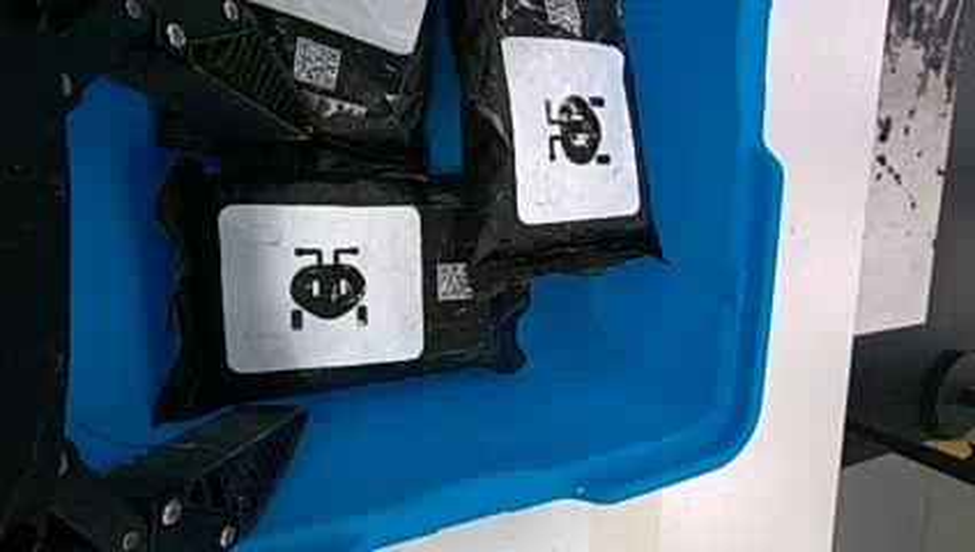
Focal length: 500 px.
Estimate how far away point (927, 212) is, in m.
1.61
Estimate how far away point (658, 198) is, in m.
0.21
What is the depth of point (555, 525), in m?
0.26
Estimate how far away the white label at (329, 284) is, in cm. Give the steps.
Physical size ≈ 6.5 cm
Edges: (224, 290), (422, 280)
Apparent size = √((422 - 224)² + (290 - 280)²) = 198 px
Distance = focal length · physical size / apparent size = 500 · 6.5 / 198 = 16.4 cm
